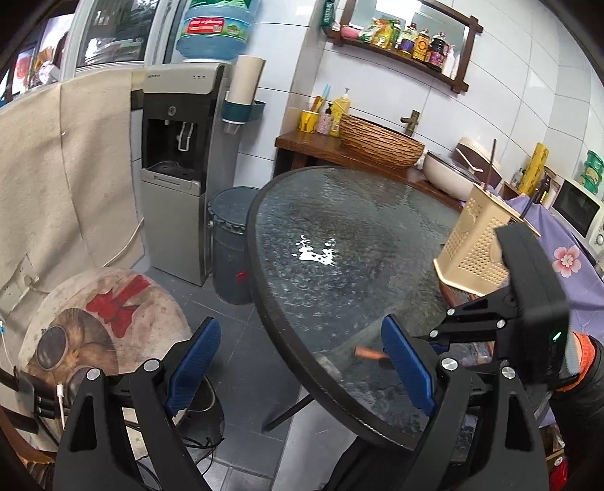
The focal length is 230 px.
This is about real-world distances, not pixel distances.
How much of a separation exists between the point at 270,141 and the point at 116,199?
0.669m

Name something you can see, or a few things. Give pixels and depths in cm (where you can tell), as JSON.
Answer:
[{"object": "round glass table", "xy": [340, 233]}, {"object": "round cushioned stool", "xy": [94, 332]}, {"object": "cream perforated utensil holder", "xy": [472, 249], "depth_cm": 27.4}]

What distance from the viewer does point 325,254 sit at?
1.013 feet

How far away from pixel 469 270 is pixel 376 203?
0.874 feet

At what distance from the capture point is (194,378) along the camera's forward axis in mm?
78

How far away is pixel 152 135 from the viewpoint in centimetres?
64.6

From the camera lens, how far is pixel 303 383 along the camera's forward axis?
18.0cm

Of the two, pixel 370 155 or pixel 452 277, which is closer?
pixel 452 277

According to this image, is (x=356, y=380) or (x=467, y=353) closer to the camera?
(x=356, y=380)

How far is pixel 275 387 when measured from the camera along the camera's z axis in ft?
2.510

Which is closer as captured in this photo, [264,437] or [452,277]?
[452,277]

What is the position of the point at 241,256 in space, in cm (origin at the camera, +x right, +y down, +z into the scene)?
(-22.5, 1.0, 84.4)

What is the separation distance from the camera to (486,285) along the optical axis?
30.0 centimetres

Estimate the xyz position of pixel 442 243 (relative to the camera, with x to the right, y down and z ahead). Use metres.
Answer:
(0.307, -0.024, 0.437)

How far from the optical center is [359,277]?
289 mm

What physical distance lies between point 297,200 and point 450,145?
1.166m

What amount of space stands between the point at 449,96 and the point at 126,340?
5.077ft

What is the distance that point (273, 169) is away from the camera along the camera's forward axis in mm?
936
